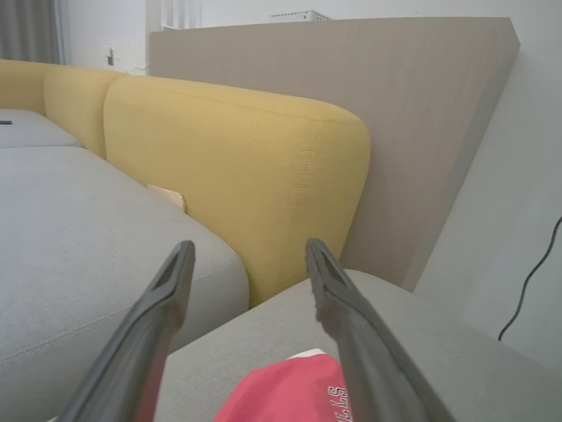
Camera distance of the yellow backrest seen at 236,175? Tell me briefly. The yellow backrest seen at 236,175 is at a depth of 0.692 meters.
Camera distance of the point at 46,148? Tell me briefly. The point at 46,148 is at a depth of 1.039 meters.
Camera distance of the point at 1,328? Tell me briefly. The point at 1,328 is at a depth of 0.332 meters.
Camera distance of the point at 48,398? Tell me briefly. The point at 48,398 is at a depth of 0.343 meters.
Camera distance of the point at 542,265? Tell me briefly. The point at 542,265 is at a depth of 0.824 meters.
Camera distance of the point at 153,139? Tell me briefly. The point at 153,139 is at a depth of 0.941 meters.
